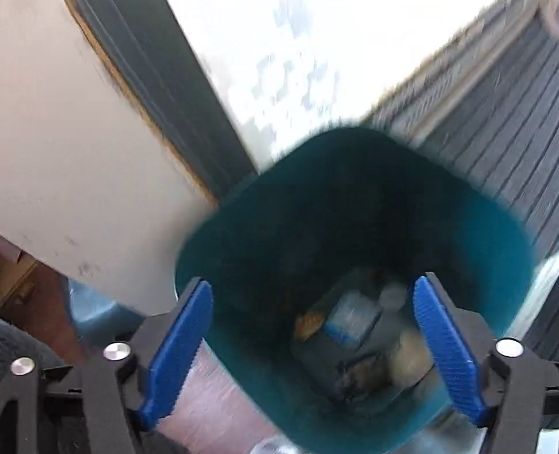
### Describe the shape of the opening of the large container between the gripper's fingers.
It is roughly square with rounded corners.

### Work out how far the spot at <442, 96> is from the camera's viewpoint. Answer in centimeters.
55.9

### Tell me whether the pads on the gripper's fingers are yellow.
No, they are blue.

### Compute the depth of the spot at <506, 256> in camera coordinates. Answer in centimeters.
23.3

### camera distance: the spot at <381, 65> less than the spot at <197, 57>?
No

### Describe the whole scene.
A gripper with blue pads on its fingers is held over a deep teal bin with several small objects at the bottom. Pale panels with dark edging stand beside the bin, and a dark ribbed surface is at the upper right. The floor at the lower left is reddish.

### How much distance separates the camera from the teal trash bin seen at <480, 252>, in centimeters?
27.7

